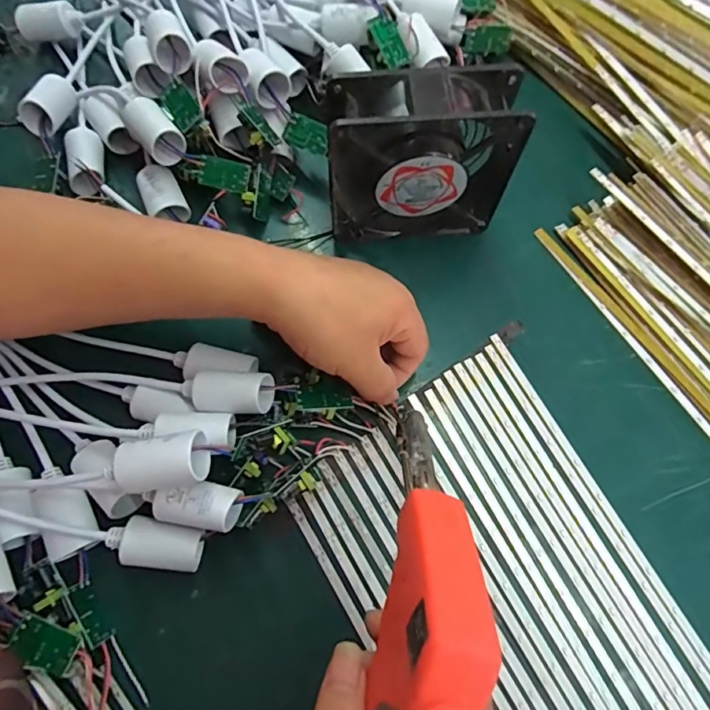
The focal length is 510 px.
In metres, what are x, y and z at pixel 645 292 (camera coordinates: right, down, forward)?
(0.213, -0.046, 0.375)

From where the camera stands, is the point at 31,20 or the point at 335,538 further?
the point at 31,20

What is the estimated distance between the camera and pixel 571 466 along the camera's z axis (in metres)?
0.338

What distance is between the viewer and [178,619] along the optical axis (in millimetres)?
305

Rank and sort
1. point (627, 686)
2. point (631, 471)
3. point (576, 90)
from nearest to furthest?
point (627, 686) < point (631, 471) < point (576, 90)

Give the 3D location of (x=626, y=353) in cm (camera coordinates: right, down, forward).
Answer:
(19.7, -0.1, 37.1)

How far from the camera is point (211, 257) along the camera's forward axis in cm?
26.3

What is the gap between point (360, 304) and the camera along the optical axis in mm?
283

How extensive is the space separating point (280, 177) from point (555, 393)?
0.257 metres

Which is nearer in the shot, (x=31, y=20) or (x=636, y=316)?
(x=636, y=316)

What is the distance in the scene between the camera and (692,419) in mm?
355

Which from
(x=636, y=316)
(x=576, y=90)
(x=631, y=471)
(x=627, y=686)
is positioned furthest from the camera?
(x=576, y=90)

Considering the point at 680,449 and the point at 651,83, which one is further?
the point at 651,83

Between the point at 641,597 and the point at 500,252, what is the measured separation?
0.252 meters

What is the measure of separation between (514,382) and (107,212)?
0.907 ft

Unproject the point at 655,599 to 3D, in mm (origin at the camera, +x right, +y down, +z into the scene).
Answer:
(184, 150, 314)

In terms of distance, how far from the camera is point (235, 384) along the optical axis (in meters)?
0.305

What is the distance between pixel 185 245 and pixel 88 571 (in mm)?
205

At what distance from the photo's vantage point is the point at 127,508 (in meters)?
0.317

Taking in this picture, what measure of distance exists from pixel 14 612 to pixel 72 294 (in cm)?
18.0

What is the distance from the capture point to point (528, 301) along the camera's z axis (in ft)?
1.262

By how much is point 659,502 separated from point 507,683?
0.489 feet

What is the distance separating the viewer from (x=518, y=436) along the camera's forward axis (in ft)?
1.135
